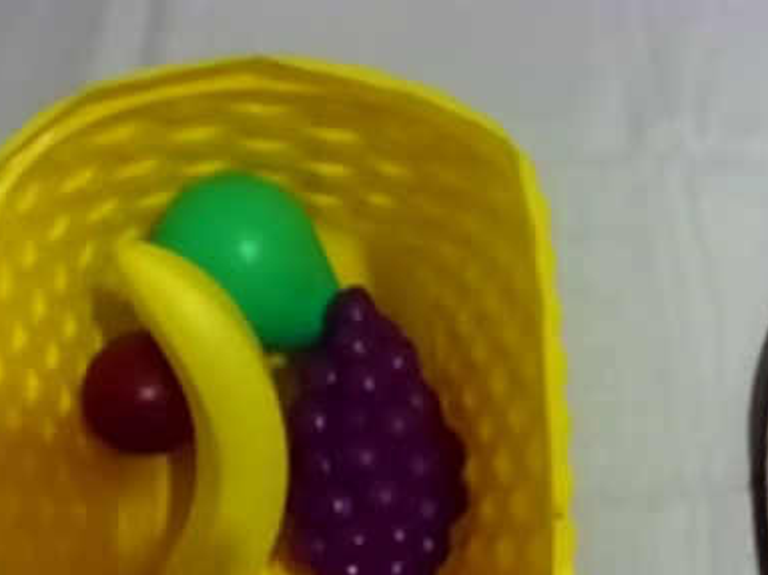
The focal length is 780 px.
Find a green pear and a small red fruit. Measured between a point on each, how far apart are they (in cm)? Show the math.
Green pear: at (245, 251), depth ≈ 26.7 cm
Small red fruit: at (133, 393), depth ≈ 27.1 cm
Difference in the image plane ≈ 6.5 cm
Depth difference = 27.1 - 26.7 = 0.4 cm
Total distance = √(difference in the image plane² + depth difference²) = √(6.5² + 0.4²) = 6.5 cm
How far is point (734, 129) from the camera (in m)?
0.351
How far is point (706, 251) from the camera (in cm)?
34.2
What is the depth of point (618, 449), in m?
0.327
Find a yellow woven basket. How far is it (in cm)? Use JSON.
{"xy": [5, 401], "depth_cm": 23.6}
